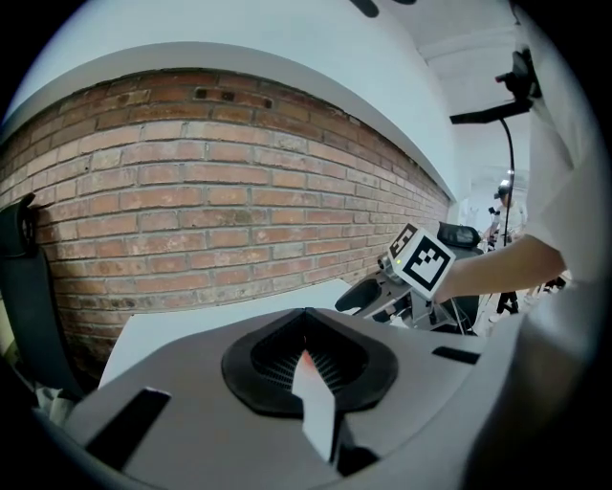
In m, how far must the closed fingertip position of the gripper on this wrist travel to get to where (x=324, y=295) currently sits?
0.45

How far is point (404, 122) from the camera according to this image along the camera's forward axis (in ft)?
1.53

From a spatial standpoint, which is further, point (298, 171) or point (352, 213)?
point (352, 213)

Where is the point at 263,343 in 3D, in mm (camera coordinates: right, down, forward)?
(-21, 52, 65)

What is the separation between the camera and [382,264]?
0.699 ft

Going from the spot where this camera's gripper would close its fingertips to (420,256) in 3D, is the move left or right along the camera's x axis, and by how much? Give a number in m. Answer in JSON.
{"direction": "right", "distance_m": 0.128}

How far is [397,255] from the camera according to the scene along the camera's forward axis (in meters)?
0.17

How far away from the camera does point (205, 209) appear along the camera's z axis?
335 millimetres

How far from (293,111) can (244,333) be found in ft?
1.85

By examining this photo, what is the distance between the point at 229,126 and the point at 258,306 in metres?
0.55

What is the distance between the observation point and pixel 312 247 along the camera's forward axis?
1.763ft

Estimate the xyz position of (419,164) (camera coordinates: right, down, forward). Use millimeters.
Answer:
(808, -552, 782)

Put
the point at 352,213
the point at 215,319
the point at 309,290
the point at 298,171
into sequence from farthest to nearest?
the point at 352,213 → the point at 309,290 → the point at 298,171 → the point at 215,319

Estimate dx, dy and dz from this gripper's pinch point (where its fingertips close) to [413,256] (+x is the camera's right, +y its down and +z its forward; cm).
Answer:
(12.0, -3.8, 3.5)

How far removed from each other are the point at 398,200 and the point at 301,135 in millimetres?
716

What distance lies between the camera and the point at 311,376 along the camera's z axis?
0.25 m

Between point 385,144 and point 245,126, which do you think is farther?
point 385,144

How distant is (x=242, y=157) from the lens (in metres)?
0.35

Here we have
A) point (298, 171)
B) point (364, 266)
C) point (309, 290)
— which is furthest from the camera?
point (364, 266)

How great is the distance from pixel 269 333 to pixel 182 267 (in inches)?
16.39

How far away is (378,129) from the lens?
0.50m

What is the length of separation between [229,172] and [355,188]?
0.49 meters

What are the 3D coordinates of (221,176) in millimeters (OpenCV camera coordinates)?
(-221, -176, 335)

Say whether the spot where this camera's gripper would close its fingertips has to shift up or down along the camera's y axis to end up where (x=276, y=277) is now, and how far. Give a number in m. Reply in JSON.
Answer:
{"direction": "down", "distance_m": 0.068}

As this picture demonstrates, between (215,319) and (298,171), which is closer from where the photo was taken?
(215,319)

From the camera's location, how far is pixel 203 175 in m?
0.31

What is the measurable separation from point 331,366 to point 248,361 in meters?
0.05
